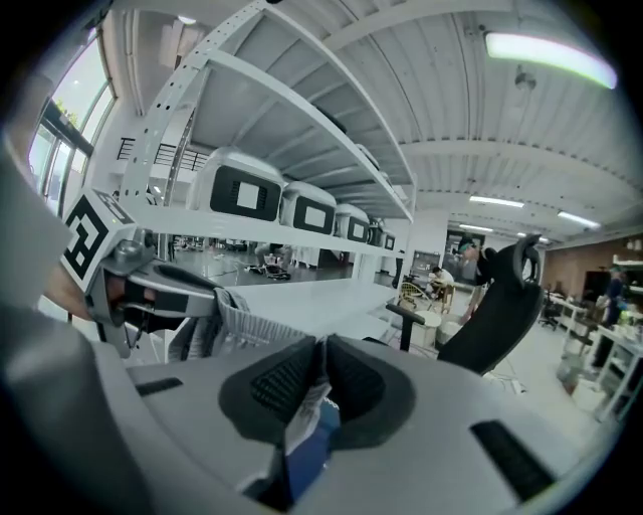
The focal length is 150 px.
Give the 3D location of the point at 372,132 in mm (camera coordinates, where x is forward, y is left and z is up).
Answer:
(864, -346, 904)

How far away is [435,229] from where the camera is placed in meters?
4.053

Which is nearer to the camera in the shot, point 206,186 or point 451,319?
point 206,186

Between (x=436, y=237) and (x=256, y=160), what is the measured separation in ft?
17.100

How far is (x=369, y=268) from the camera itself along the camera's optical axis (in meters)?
2.019

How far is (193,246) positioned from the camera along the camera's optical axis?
3801 millimetres

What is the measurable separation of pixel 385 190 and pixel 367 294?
87.9cm

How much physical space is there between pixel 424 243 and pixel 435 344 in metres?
3.814

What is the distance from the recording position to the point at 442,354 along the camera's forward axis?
1.760ft

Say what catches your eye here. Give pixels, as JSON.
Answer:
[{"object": "cloth", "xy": [304, 435]}]

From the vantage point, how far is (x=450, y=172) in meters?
2.308

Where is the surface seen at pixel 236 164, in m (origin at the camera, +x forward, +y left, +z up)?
(0.393, 0.274, 0.299)

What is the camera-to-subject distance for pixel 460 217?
3.724 metres

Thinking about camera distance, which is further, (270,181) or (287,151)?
(287,151)

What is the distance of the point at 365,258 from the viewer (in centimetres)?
195.9

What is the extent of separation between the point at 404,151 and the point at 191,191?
9.568ft

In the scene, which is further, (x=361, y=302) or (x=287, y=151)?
(x=361, y=302)

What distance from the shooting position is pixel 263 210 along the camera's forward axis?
49.8cm
